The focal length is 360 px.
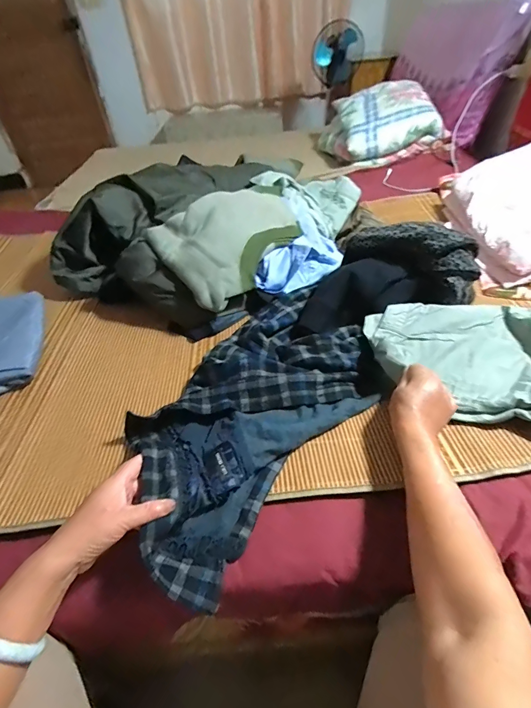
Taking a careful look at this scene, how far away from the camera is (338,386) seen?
23.38 inches

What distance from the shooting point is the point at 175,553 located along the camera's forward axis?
427mm

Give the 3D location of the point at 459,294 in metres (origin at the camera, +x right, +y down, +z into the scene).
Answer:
(0.359, -0.111, 0.659)

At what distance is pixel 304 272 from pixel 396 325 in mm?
236

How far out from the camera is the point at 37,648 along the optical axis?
32.4 centimetres

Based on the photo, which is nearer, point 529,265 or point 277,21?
point 529,265

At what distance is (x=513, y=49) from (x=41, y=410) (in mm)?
1774

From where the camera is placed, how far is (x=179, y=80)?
2.228 m

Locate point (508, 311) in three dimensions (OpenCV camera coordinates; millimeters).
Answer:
(444, -77, 651)

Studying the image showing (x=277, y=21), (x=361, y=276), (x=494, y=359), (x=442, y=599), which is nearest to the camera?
(x=442, y=599)

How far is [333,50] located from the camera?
171.4cm

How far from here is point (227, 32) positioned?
210.2cm

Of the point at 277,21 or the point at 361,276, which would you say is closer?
the point at 361,276

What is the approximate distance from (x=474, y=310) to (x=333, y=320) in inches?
10.45

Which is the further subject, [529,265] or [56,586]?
[529,265]

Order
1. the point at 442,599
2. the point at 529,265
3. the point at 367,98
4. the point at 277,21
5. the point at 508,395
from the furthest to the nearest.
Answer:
the point at 277,21 > the point at 367,98 > the point at 529,265 > the point at 508,395 > the point at 442,599

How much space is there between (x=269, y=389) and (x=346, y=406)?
4.95 inches

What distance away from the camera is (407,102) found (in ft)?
4.378

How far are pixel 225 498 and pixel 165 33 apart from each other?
2.635 m

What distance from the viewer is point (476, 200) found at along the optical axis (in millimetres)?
934

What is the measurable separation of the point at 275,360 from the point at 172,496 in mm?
280

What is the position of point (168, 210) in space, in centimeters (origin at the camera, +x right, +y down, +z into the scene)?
(-22.6, -33.5, 83.0)

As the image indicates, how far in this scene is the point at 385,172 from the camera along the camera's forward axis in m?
1.340
